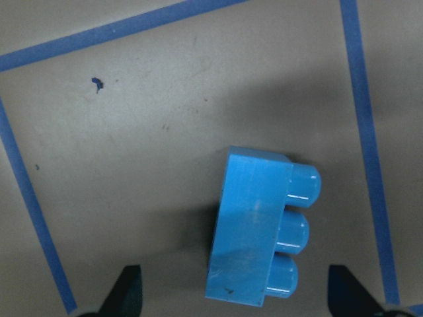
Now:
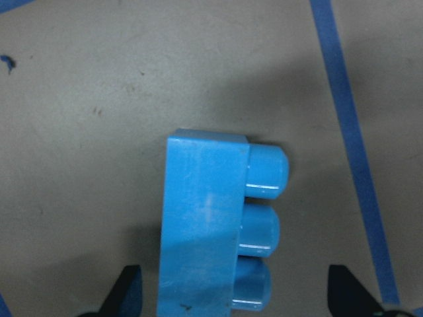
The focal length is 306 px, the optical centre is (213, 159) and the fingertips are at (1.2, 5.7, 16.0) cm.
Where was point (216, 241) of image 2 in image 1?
[259, 238]
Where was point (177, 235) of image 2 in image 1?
[229, 232]
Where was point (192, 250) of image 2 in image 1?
[239, 245]
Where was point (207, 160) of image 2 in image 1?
[259, 174]
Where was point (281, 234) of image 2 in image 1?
[309, 236]
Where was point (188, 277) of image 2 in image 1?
[233, 266]
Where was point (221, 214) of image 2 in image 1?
[265, 217]
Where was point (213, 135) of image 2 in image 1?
[263, 153]
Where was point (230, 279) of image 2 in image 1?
[266, 269]
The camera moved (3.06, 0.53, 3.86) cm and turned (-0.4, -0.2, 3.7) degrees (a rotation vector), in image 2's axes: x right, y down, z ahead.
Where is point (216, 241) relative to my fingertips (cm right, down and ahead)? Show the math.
Same point in image 1: (259, 238)
Lens distortion: small
Without the rotation = (259, 238) rotated by (0.4, 0.2, -3.7) degrees = (265, 233)
Disparity in x = 265 - 216 = 49 px
Pixels from centre = 265 - 213 = 52 px
Depth = (focal length · move right - pixels from centre · move ahead) / disparity = (306 · 3.06 - 52 · 3.86) / 49 = (936.36 - 200.72) / 49 = 735.64 / 49 = 15.0 cm
Right of the camera = (x - centre x) · depth / focal length = (216 - 213) · 15.0 / 306 = 0.1 cm
Down from the camera = (y - centre y) · depth / focal length = (241 - 159) · 15.0 / 306 = 4.0 cm
From the fingertips = (right, down, depth) - fingertips = (0.1, 4.0, 15.0) - (1.2, 5.7, 16.0) = (-1.1, -1.7, -1.0) cm
Between the fingers? no
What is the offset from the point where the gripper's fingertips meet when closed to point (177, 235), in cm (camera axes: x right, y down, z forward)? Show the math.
Same point in image 1: (229, 232)
Lens distortion: small
Without the rotation = (229, 232) rotated by (0.4, 0.2, -3.7) degrees = (235, 229)
Disparity in x = 235 - 177 = 58 px
Pixels from centre = 235 - 213 = 22 px
Depth = (focal length · move right - pixels from centre · move ahead) / disparity = (306 · 3.06 - 22 · 3.86) / 58 = (936.36 - 84.92) / 58 = 851.44 / 58 = 14.7 cm
Right of the camera = (x - centre x) · depth / focal length = (177 - 213) · 14.7 / 306 = -1.7 cm
Down from the camera = (y - centre y) · depth / focal length = (235 - 159) · 14.7 / 306 = 3.7 cm
From the fingertips = (right, down, depth) - fingertips = (-1.7, 3.7, 14.7) - (1.2, 5.7, 16.0) = (-2.9, -2.0, -1.3) cm
Between the fingers? no
